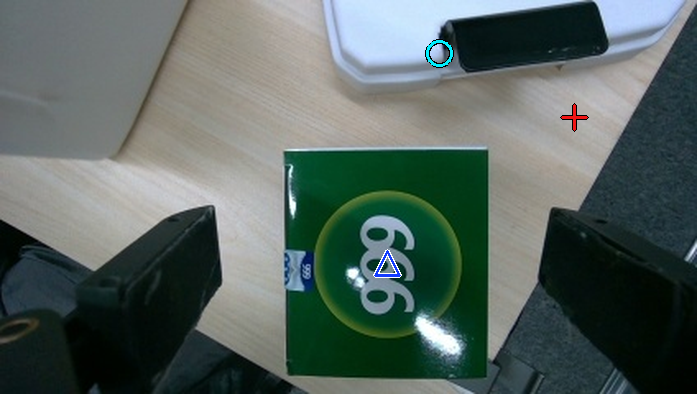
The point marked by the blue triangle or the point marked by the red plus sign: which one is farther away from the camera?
The point marked by the red plus sign, I'd say.
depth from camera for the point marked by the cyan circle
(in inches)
About 7.0 inches from the camera.
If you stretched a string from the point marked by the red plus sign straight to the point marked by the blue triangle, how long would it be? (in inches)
About 5.9 inches.
